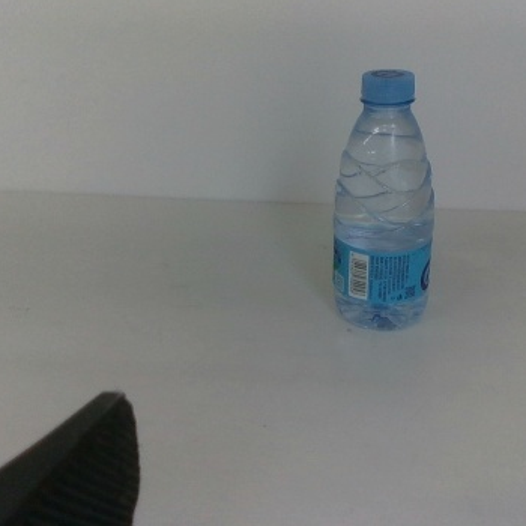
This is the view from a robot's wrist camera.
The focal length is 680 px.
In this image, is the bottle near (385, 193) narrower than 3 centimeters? no
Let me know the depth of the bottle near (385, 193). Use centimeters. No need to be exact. The camera is 41 centimeters from the bottle near (385, 193).
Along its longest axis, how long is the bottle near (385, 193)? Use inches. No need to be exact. It's about 6 inches long.
